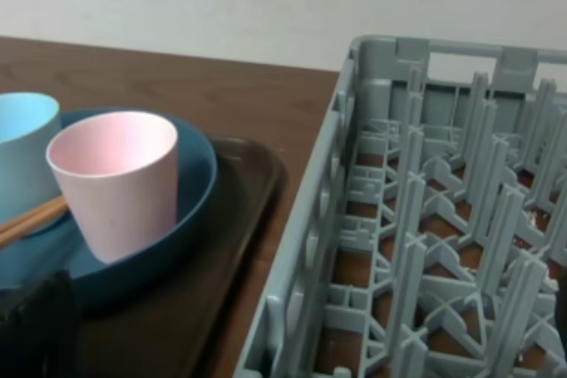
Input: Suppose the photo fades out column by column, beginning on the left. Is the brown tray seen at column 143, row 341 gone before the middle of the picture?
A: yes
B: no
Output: A
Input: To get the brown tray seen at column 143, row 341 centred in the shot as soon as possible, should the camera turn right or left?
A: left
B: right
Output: A
